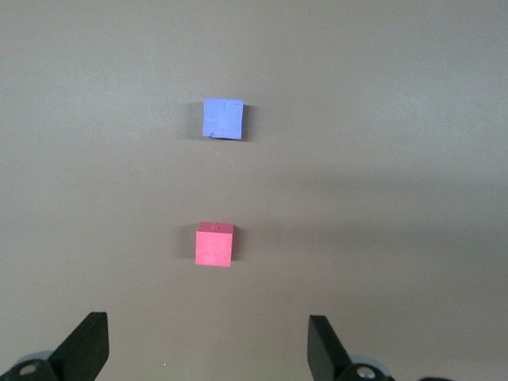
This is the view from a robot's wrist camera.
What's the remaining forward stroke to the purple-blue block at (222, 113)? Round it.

38 centimetres

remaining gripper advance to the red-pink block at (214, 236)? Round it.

40 centimetres

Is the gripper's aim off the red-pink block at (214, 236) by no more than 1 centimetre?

no

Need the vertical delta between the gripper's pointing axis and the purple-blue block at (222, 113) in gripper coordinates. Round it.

17 centimetres up

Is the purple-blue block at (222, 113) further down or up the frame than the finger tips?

up

